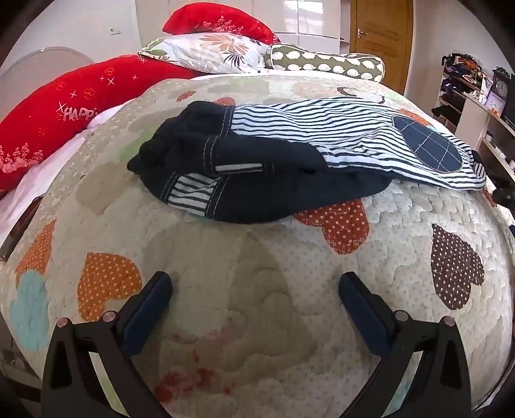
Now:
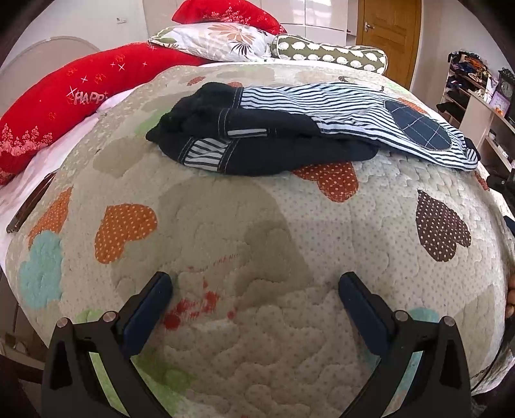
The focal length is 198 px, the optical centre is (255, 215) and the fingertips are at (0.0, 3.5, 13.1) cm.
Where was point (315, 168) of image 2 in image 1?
[320, 208]
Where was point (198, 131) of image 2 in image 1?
[182, 166]
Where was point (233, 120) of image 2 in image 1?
[221, 153]
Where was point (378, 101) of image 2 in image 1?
[386, 118]
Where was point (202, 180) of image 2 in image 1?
[188, 228]
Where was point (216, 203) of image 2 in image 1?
[205, 260]
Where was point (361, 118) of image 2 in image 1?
[372, 143]
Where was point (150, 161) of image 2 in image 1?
[132, 197]
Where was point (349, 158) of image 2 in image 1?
[360, 195]
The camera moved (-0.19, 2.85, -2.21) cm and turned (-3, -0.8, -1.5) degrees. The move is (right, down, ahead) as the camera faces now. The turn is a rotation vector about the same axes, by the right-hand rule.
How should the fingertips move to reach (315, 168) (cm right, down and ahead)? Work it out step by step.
Same point in image 1: (320, 208)
Lens distortion: too large to triangulate
Estimated depth ≈ 15.5 cm
Right of the camera ≈ 4.9 cm
Down from the camera ≈ -4.0 cm
From the fingertips = (right, down, depth) - fingertips = (4.9, -4.0, 15.5) - (0.0, 3.5, 13.1) = (4.9, -7.5, 2.4) cm
Would closing now pinch that exact spot? no
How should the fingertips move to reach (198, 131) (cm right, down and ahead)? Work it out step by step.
Same point in image 1: (182, 166)
Lens distortion: too large to triangulate
Estimated depth ≈ 16.1 cm
Right of the camera ≈ -5.1 cm
Down from the camera ≈ -7.5 cm
From the fingertips = (right, down, depth) - fingertips = (-5.1, -7.5, 16.1) - (0.0, 3.5, 13.1) = (-5.1, -11.0, 3.0) cm
Would closing now pinch that exact spot? no
